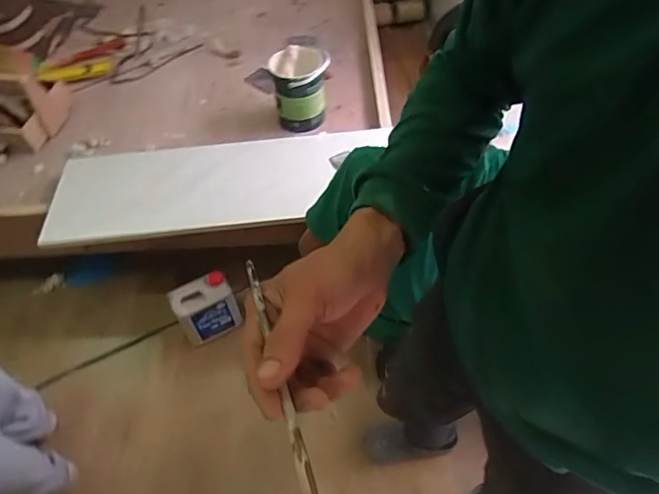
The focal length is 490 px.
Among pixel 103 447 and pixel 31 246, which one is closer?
pixel 103 447

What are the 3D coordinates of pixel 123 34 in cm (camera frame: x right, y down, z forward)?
(-89.3, -92.3, 212.7)

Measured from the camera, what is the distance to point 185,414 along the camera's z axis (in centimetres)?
146.9

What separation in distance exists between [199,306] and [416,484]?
0.777 m

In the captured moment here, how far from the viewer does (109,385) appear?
5.068 ft

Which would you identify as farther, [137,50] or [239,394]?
[137,50]

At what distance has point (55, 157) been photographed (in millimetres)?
1679

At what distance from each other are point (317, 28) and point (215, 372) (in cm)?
151.8

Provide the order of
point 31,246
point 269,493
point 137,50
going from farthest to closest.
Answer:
point 137,50
point 31,246
point 269,493

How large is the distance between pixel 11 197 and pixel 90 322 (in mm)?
489

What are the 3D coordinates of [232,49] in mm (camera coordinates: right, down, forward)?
(-401, -812, 2017)

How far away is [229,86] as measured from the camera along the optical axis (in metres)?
1.833

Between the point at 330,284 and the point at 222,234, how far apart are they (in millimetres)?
1148

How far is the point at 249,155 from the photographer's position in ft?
4.972

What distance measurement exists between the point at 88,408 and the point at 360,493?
2.793 ft

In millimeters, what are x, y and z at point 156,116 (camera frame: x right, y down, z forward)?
(-625, -472, 1773)

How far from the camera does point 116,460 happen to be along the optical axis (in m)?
1.390

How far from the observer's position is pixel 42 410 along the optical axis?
1.420m

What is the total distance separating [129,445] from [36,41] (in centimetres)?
171.1

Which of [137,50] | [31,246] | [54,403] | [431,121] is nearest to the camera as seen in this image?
[431,121]

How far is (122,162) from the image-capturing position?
1.510 meters

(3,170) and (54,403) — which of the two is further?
(3,170)

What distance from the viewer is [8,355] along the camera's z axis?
1.467m
